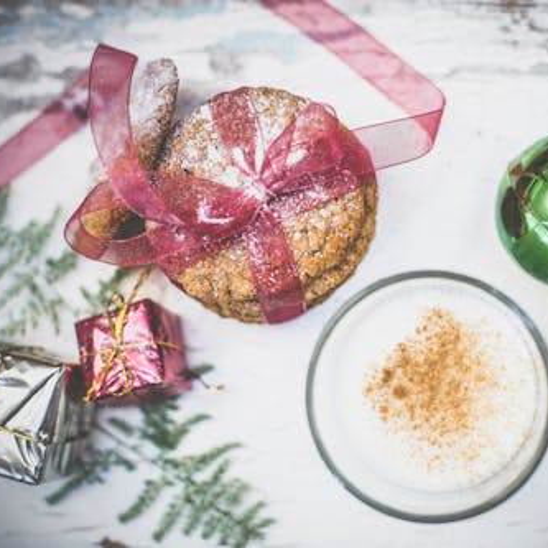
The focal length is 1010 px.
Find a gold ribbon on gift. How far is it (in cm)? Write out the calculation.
Position in the image: (120, 344)
Edge pixels: (89, 400), (145, 269)
Span in pixels = √((145 − 89)² + (400 − 269)²) = 142 px
Actual span ≈ 5.3 cm
Distance from the camera = focal length × actual span / span in pixels = 1010 × 5.3 / 142 = 37.7 cm
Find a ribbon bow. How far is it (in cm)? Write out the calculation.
Position in the image: (214, 204)
Edge pixels: (106, 168), (359, 185)
Span in pixels = √((359 − 106)² + (185 − 168)²) = 254 px
Actual span ≈ 9.0 cm
Distance from the camera = focal length × actual span / span in pixels = 1010 × 9.0 / 254 = 35.8 cm
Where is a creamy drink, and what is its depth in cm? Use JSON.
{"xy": [433, 395], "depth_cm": 38.5}
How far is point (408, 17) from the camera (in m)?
0.408
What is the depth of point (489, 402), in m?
0.385
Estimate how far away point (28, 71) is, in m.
0.417
